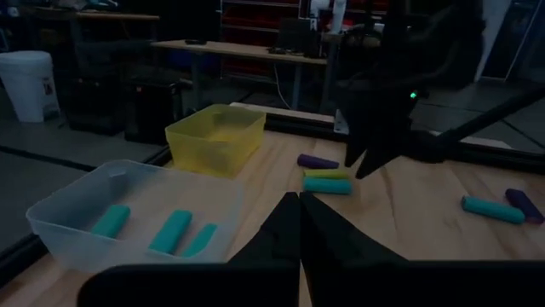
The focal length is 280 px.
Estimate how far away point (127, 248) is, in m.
0.245
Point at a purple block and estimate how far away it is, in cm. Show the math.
Location: (307, 161)
Edge pixels: (297, 159), (336, 168)
Apparent span = sqrt((336 - 297)^2 + (168 - 159)^2) = 40 px
Real span: about 7.4 cm
Depth = focal length * real span / apparent span = 280 * 7.4 / 40 = 51.8 cm
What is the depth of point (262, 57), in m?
2.715
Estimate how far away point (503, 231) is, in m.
0.398
